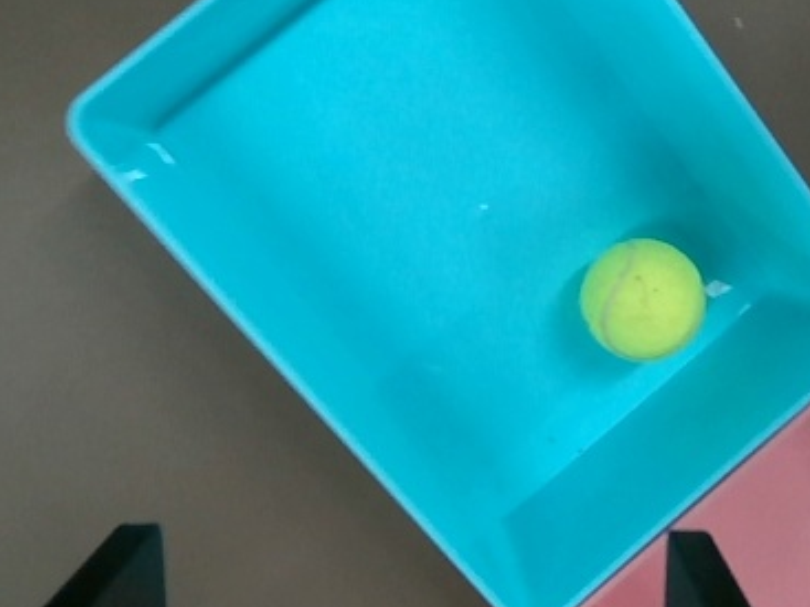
The left/right gap between the gripper fingers and the yellow-green tennis ball measures 10 cm right.
To aim the arm at the blue bin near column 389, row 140, jog it 4 cm left and 8 cm up.
